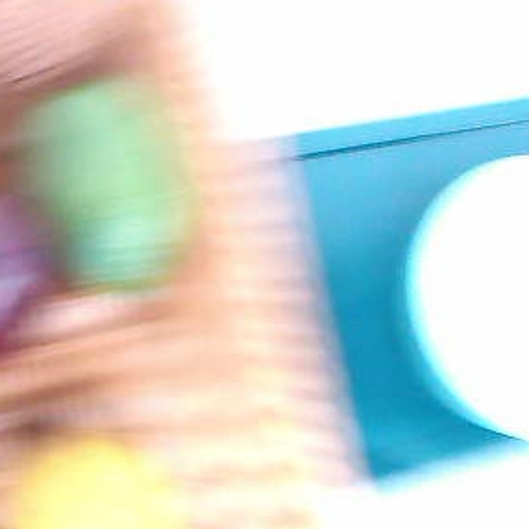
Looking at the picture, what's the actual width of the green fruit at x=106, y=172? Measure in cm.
5.6 cm

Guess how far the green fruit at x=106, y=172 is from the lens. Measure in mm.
307 mm

